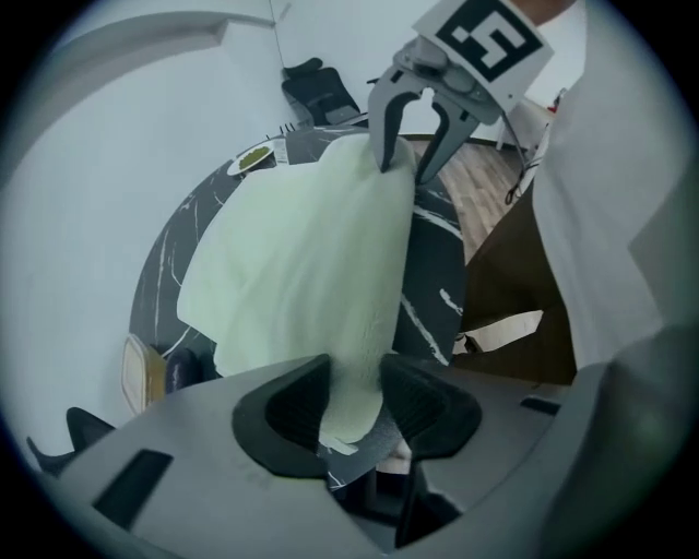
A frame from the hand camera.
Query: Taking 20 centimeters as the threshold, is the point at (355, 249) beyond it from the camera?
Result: Nope.
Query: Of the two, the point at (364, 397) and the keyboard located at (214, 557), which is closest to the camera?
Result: I can't spot any keyboard.
